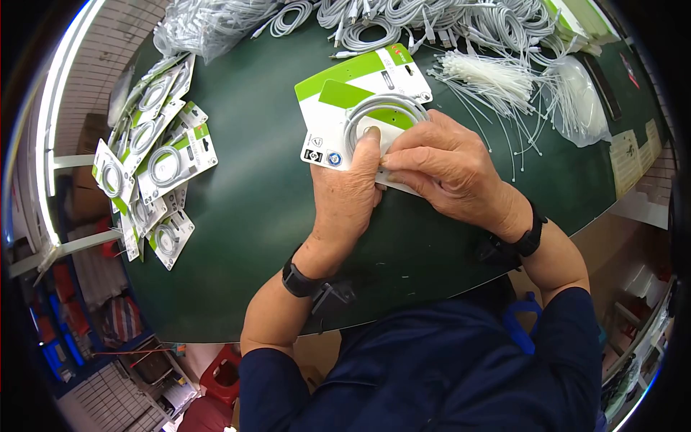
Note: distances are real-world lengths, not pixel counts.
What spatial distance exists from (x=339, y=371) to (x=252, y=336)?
0.463ft

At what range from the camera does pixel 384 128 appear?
0.216 m

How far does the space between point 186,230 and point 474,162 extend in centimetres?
50.9

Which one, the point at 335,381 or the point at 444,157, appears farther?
the point at 335,381

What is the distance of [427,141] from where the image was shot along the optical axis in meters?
0.172

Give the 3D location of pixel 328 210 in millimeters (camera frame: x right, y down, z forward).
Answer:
(-16, -15, 215)

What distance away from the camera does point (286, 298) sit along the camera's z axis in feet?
0.877

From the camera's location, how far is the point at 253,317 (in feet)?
0.946

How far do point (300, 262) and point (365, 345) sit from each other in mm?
150

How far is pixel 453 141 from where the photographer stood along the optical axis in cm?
16.3

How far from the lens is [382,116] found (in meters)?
0.222

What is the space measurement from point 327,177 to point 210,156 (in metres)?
0.284

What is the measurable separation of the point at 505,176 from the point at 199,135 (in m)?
0.528

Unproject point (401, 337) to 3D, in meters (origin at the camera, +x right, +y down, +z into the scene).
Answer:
(0.075, 0.147, 0.262)

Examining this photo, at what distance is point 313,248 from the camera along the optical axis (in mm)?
233

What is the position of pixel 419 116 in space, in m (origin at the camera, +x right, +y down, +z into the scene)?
(0.071, -0.104, 0.184)

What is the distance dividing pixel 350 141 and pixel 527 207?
8.50 inches

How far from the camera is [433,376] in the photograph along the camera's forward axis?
0.581 ft

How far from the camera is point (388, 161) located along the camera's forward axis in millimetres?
198
